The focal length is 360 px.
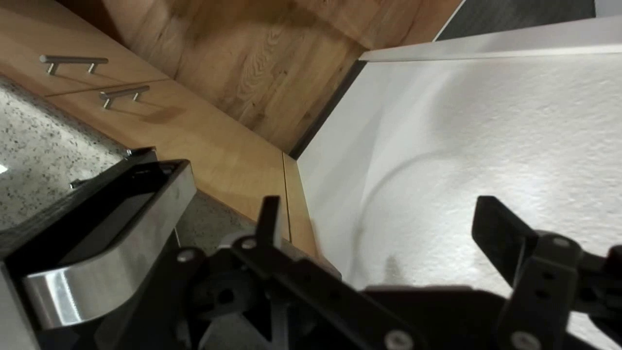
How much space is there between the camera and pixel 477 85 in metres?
0.49

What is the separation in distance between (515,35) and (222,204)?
17.18 inches

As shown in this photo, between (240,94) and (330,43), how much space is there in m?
0.36

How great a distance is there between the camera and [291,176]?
3.391 feet

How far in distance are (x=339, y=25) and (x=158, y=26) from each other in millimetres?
597

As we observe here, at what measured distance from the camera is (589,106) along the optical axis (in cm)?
30.5

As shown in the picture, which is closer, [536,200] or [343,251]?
[536,200]

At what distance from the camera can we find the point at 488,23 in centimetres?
109.8

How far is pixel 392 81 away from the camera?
2.712ft

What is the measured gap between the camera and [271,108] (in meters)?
1.28

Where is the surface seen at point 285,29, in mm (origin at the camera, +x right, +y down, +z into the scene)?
(-93, -494, 1206)

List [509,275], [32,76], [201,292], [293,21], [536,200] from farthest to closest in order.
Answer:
[293,21] → [32,76] → [536,200] → [509,275] → [201,292]

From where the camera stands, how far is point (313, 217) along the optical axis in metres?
0.79

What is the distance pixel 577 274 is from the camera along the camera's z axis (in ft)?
0.31

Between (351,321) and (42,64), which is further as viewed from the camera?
(42,64)

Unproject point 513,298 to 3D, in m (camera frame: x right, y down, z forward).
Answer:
(0.047, 0.029, 0.083)

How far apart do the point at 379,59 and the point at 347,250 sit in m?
0.66

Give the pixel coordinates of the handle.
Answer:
[117,277]
